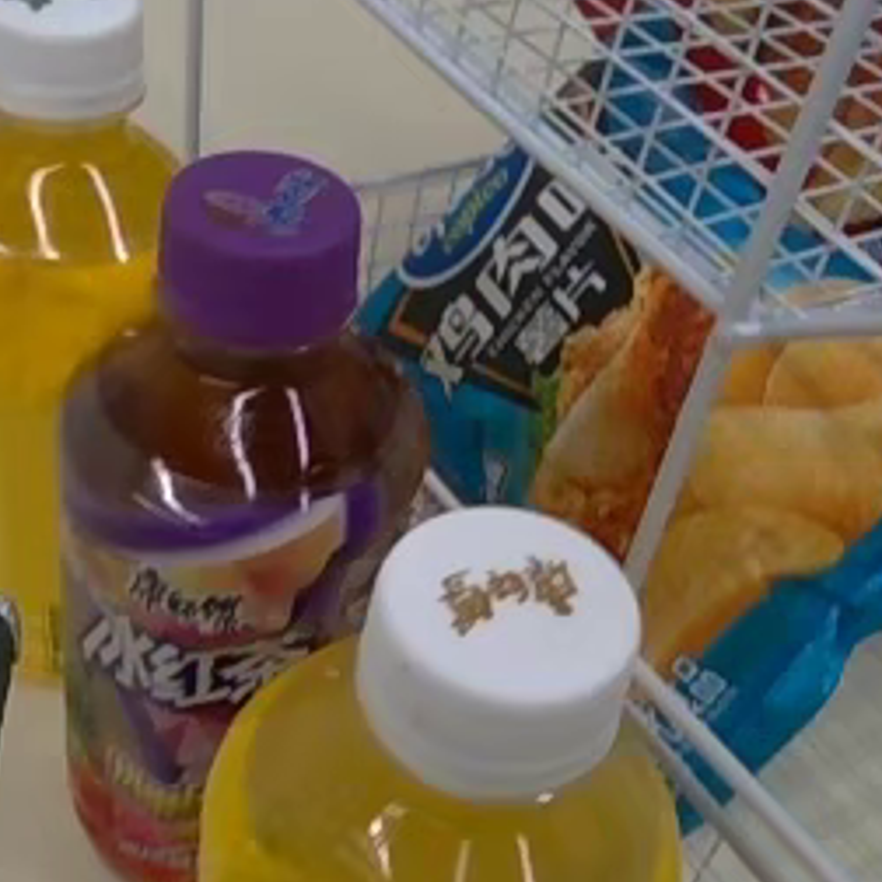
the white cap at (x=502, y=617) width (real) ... 2.8 cm
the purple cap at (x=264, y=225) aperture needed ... 2.8 cm
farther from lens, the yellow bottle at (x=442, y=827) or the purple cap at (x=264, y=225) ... the purple cap
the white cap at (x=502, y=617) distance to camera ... 15.3 cm
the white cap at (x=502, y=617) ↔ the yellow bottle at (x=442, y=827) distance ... 2.6 cm
